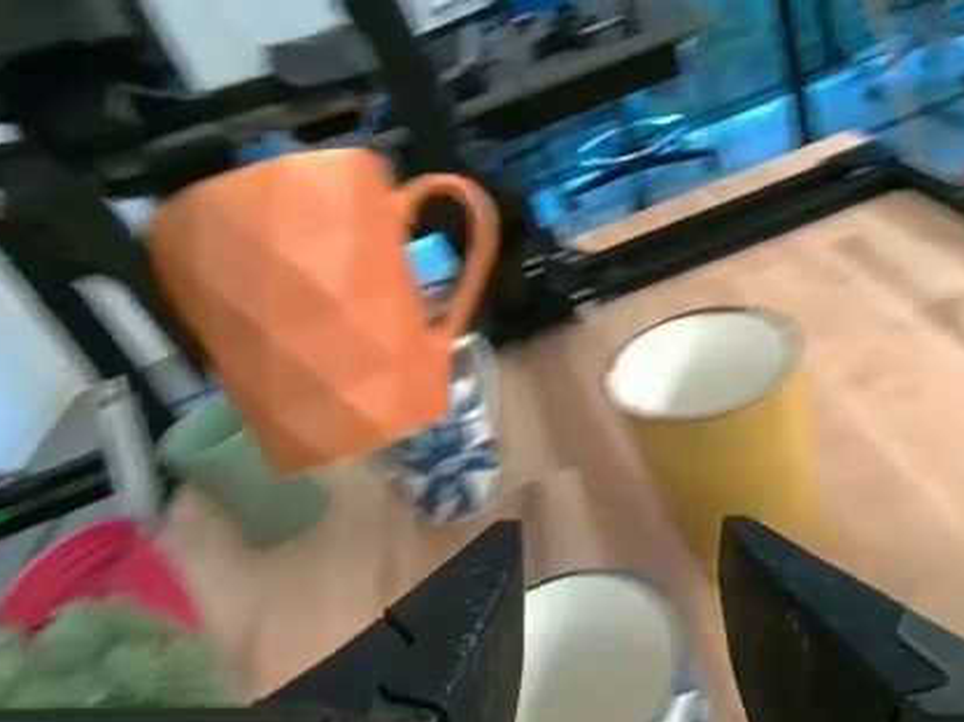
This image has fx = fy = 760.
[request] When a scanner sweeps this picture from top to bottom, does it reach the blue-grey mug at [443, 457] later than the orange mug at [278, 241]?
[reply] Yes.
[request] If the photo were mistakenly rotated 180 degrees and then flipped top-to-bottom, which side of centre would the orange mug at [278, 241] be on, right or left?
[reply] Right.
[request] If a divider were set up midway between the orange mug at [278, 241] and the blue-grey mug at [443, 457], which compartment would the blue-grey mug at [443, 457] end up in, from the camera's view: right or left?
[reply] Right.
